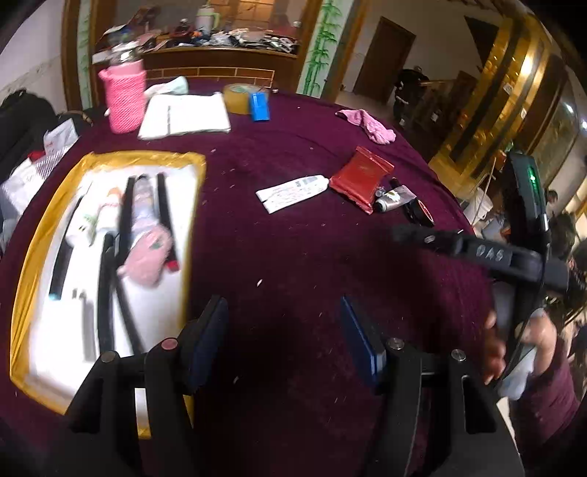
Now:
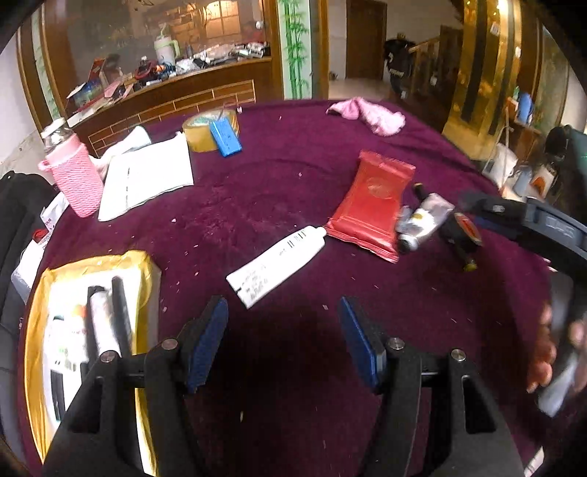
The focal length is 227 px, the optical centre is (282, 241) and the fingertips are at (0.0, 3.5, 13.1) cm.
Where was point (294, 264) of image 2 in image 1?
[306, 194]
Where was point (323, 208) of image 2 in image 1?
[327, 171]
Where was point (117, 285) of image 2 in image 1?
[162, 179]
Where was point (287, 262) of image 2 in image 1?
[301, 192]
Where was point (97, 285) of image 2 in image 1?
[144, 175]
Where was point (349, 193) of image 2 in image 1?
[345, 166]
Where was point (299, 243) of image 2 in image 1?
[311, 183]
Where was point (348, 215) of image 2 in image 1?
[343, 179]
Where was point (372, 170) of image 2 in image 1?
[363, 158]
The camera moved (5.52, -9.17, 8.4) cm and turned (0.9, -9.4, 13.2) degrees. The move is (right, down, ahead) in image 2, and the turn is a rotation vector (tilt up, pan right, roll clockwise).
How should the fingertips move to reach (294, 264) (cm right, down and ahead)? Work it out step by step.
Same point in image 1: (306, 194)
Lens distortion: small
Corrected for the turn = (306, 194) rotated by (-0.9, 9.4, -13.2) degrees = (333, 188)
Shift in y = 188 - 264 = -76 px
Pixels from centre = 188 - 241 = -53 px
Depth = (focal length * move down - pixels from centre * move ahead) / shift = (227 * (-9.17) - (-53) * 8.4) / (-76) = (-2081.59 - (-445.2)) / (-76) = -1636.39 / (-76) = 21.5 cm
Right of the camera = (x - centre x) * depth / focal length = (294 - 282) * 21.5 / 227 = 1.1 cm
Down from the camera = (y - centre y) * depth / focal length = (264 - 241) * 21.5 / 227 = 2.2 cm
Offset = (right, down, depth) - fingertips = (1.1, 2.2, 21.5) - (0.0, 3.5, 13.1) = (1.1, -1.3, 8.4) cm
If I closed now, would that point be between the fingertips? no
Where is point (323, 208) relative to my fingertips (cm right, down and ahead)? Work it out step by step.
Same point in image 1: (327, 171)
Lens distortion: too large to triangulate
Depth ~ 26.9 cm
Right of the camera ~ 5.0 cm
Down from the camera ~ -4.0 cm
Offset = (right, down, depth) - fingertips = (5.0, -4.0, 26.9) - (0.0, 3.5, 13.1) = (5.0, -7.5, 13.8) cm
If I closed now, would that point be between the fingertips? no
